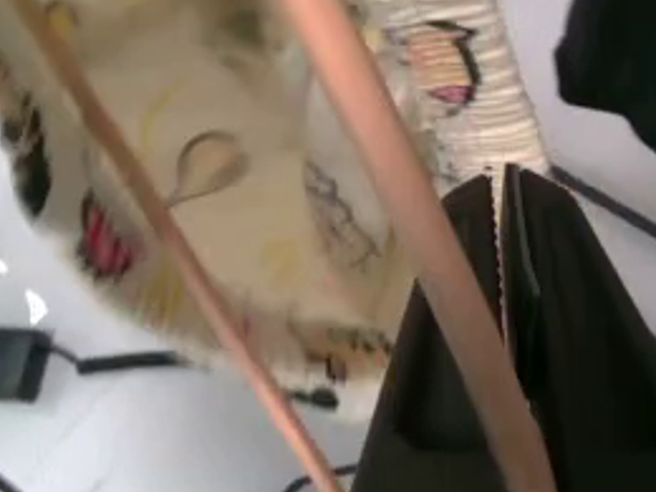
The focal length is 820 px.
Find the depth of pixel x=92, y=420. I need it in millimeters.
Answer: 1196 mm.
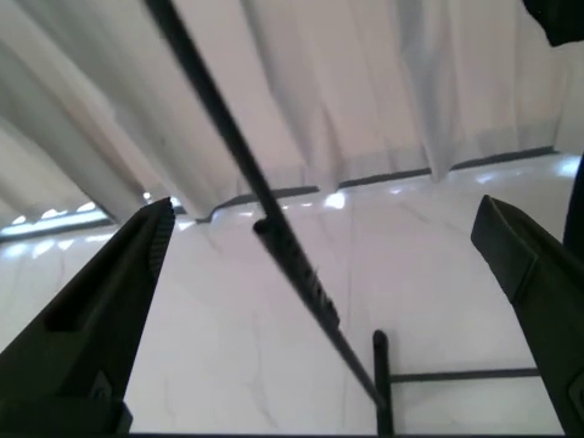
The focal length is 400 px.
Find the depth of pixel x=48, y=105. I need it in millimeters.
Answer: 1388 mm.
